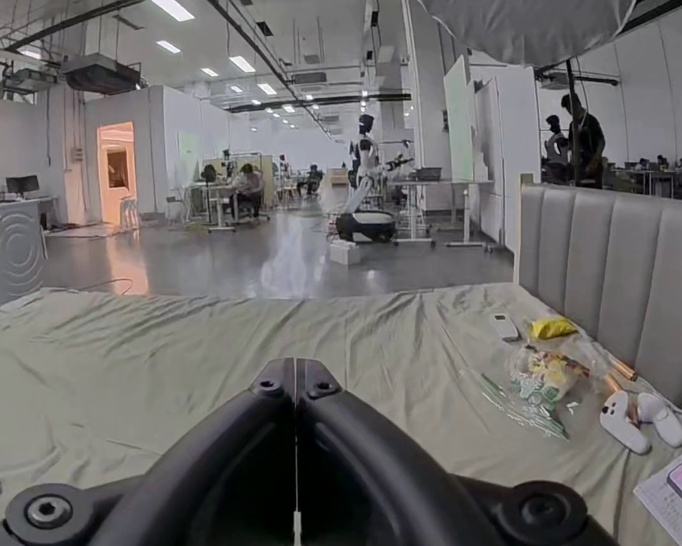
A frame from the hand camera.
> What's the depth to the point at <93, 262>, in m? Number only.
3.80
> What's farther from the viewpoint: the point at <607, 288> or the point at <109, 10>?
point at <109, 10>
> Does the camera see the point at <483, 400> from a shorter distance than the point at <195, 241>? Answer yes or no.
yes
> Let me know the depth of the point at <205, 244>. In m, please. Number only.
4.74
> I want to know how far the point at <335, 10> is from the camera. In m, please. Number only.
7.05
